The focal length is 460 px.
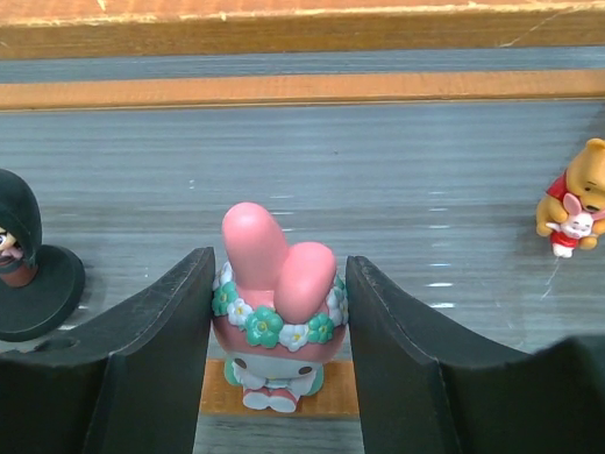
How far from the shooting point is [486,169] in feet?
0.814

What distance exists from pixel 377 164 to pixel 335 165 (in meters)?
0.023

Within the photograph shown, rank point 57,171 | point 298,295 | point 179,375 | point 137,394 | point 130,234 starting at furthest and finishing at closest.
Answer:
point 57,171 > point 130,234 > point 298,295 > point 179,375 > point 137,394

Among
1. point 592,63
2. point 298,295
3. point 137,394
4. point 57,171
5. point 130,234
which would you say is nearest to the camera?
point 137,394

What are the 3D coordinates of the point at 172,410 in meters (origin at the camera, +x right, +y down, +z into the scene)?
(-0.028, 0.039, 0.097)

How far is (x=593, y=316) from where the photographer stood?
0.680 feet

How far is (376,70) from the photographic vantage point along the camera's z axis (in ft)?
0.950

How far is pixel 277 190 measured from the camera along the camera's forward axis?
245mm

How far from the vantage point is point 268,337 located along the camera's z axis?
126 millimetres

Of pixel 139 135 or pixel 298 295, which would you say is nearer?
pixel 298 295

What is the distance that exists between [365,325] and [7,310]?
163mm

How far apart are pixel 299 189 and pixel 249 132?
50mm

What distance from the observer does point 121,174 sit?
0.826ft

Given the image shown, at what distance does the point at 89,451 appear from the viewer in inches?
2.45

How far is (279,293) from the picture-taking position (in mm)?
126

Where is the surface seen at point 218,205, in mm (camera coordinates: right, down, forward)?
(-45, -12, 241)

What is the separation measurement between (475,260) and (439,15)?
163 millimetres

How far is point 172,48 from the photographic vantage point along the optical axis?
3.30 inches

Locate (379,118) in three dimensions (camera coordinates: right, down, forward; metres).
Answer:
(0.045, -0.064, 0.266)

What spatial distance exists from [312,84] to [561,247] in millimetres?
158

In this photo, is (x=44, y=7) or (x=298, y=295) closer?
(x=44, y=7)

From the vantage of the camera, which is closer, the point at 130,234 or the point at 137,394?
the point at 137,394

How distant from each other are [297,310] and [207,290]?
0.095 feet
